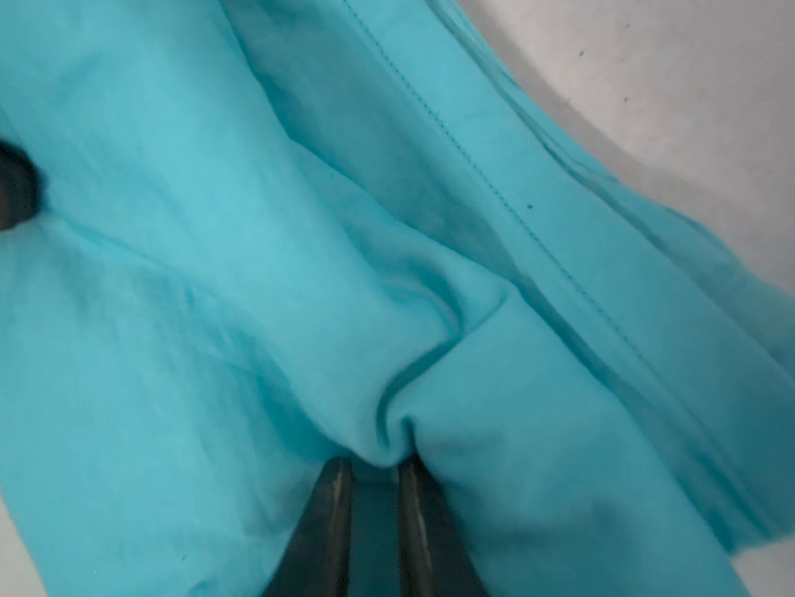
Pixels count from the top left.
> On which side, left or right, of the fingers is the cloth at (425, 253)?
right
> remaining gripper advance to the cloth (centimeters)?
approximately 2.4 centimetres
> Gripper-frame vertical error to the cloth (centimeters)?
up 4.6 centimetres
